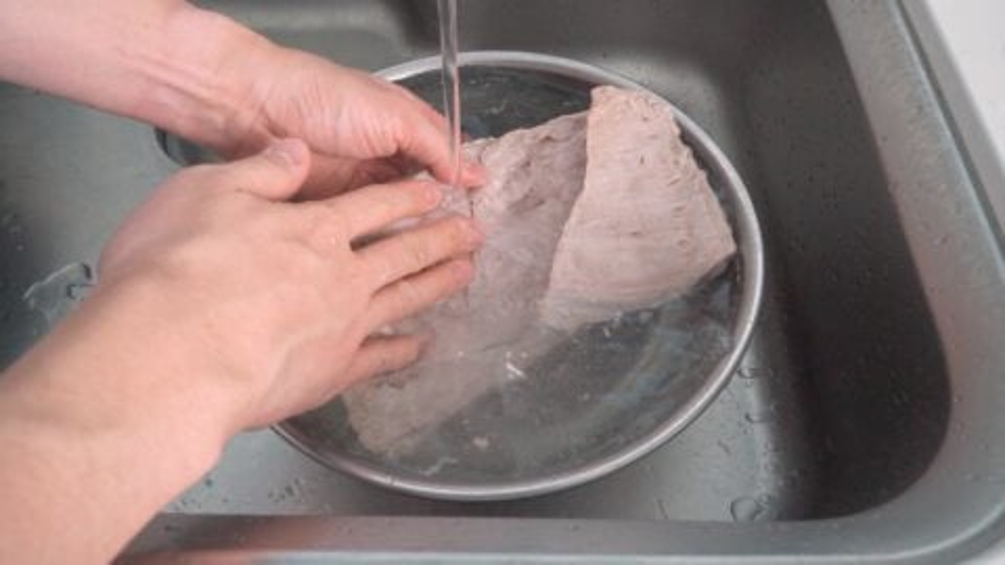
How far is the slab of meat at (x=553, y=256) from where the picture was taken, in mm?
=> 713 mm.
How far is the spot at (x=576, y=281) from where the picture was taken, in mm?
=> 706 mm.
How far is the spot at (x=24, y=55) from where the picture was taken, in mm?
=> 657 mm.
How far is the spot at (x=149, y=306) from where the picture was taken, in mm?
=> 541 mm.
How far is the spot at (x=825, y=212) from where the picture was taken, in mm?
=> 746 mm.
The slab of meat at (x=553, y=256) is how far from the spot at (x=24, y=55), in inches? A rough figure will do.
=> ~10 in
